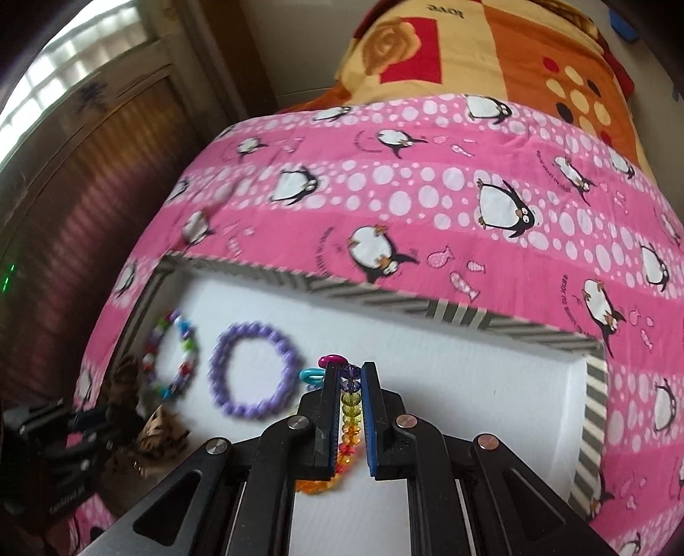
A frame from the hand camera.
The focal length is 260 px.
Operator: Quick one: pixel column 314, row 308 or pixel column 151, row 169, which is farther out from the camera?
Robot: Of pixel column 151, row 169 and pixel column 314, row 308, the one farther from the camera is pixel column 151, row 169.
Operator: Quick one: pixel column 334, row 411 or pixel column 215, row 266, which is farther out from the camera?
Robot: Of pixel column 215, row 266 and pixel column 334, row 411, the one farther from the camera is pixel column 215, row 266.
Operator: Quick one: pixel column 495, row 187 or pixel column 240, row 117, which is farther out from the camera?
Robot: Of pixel column 240, row 117 and pixel column 495, row 187, the one farther from the camera is pixel column 240, row 117.
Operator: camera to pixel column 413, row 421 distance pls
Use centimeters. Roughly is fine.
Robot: Seen from the camera, pixel column 413, row 421 lies at a depth of 7cm.
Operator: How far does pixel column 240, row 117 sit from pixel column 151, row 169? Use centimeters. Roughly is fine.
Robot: The 3D distance between pixel column 151, row 169 and pixel column 240, row 117 comes to 26cm.
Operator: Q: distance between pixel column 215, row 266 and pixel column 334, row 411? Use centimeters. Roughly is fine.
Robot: The direct distance between pixel column 215, row 266 and pixel column 334, row 411 works out to 15cm.
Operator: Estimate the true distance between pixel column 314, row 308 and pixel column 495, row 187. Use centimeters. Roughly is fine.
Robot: Taking depth into account, pixel column 314, row 308 and pixel column 495, row 187 are 18cm apart.
